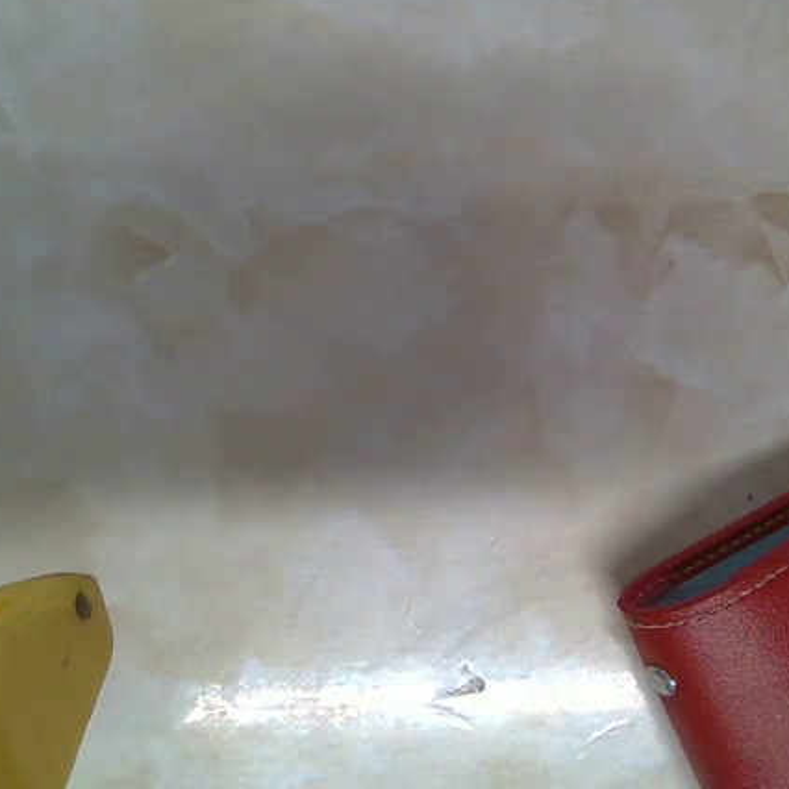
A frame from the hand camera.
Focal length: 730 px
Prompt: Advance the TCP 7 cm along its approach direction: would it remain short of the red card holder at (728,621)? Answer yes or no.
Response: no

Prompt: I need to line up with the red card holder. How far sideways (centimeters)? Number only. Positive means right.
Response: +5.0

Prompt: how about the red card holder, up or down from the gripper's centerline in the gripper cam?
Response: down

